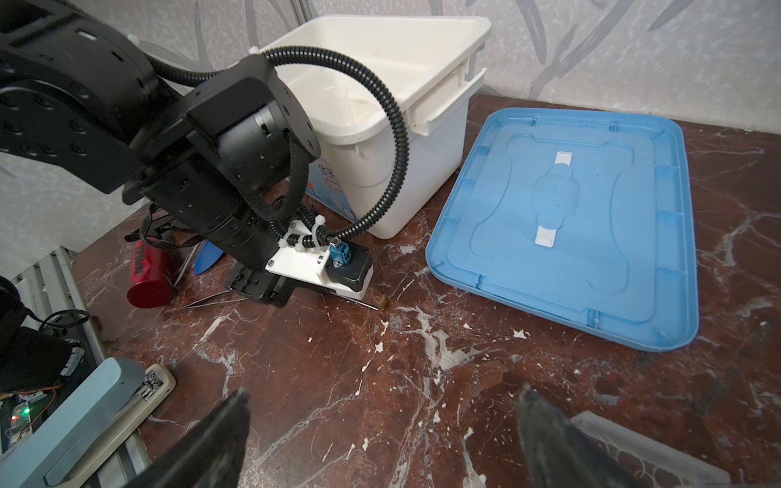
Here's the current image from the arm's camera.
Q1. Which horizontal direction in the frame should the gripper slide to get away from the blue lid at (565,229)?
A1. Left.

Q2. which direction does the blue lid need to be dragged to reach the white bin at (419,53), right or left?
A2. Left.

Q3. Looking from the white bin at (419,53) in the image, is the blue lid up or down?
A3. Down.

